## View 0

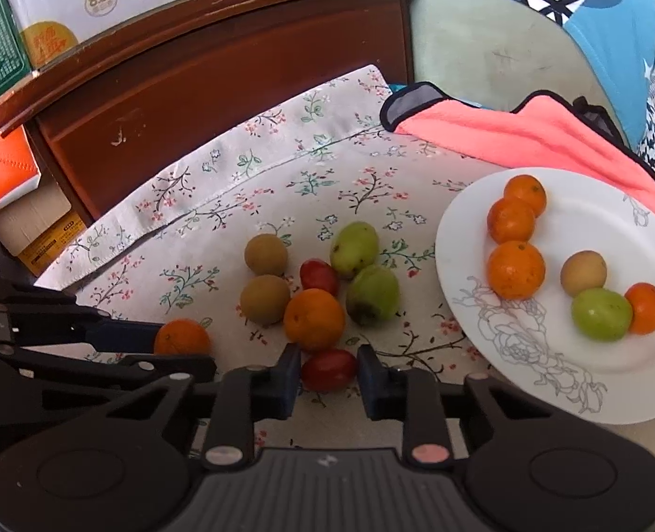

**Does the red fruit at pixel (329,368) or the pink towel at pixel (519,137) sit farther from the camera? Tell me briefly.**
The pink towel, by depth.

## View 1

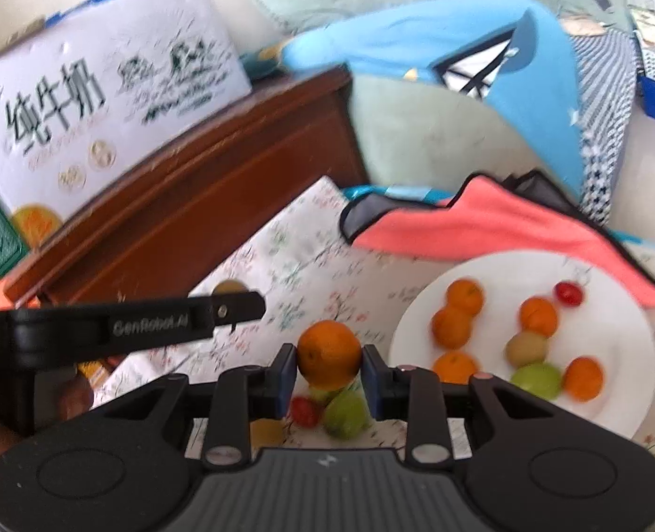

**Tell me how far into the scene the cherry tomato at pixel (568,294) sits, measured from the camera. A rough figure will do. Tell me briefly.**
23 cm or so.

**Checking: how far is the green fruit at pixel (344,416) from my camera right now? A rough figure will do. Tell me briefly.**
Somewhere near 22 cm.

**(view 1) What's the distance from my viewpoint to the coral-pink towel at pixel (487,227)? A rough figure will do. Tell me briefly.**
The depth is 31 cm.

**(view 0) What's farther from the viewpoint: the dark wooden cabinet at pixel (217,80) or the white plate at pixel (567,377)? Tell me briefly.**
The dark wooden cabinet, I'd say.

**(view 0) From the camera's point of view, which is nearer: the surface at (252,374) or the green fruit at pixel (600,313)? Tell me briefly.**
The surface at (252,374), it seems.

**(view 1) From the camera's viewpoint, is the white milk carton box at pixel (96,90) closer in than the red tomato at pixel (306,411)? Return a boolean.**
False

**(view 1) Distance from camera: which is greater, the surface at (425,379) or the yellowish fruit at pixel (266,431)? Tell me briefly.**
Looks like the yellowish fruit at pixel (266,431).

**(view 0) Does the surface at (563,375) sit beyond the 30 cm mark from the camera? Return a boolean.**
False

